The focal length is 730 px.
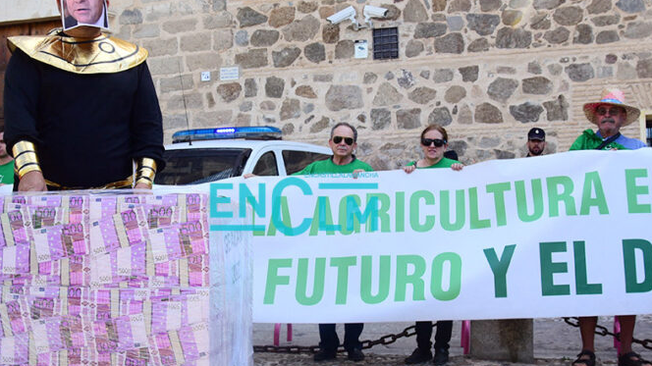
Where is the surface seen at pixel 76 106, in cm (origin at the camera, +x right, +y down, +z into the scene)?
(-105, -32, 301)

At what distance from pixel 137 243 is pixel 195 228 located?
0.20 metres

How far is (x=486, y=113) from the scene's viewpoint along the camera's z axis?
33.3 feet

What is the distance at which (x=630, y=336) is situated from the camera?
187 inches

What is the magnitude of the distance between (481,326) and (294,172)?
281 centimetres

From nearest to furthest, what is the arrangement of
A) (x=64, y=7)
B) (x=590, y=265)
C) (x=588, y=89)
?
(x=64, y=7) < (x=590, y=265) < (x=588, y=89)

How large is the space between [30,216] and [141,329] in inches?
20.5

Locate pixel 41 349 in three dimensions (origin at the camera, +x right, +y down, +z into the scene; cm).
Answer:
(-91, 53, 227)

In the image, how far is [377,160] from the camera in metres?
10.3

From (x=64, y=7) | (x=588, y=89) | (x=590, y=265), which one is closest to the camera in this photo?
(x=64, y=7)

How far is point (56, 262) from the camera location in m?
2.29

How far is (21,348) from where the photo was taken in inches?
89.9

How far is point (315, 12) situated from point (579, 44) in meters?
3.64

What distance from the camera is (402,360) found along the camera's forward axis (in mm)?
5062

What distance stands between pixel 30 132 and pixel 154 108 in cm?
56

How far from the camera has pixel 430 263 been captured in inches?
197

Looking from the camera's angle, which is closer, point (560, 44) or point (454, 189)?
point (454, 189)

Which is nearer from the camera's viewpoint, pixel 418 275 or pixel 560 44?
pixel 418 275

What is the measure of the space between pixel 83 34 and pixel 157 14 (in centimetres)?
834

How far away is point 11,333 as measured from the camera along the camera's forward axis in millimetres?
2288

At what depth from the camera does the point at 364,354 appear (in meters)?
5.28

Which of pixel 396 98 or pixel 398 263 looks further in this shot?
pixel 396 98

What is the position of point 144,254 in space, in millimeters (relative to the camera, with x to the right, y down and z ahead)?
(-575, 227, 2271)
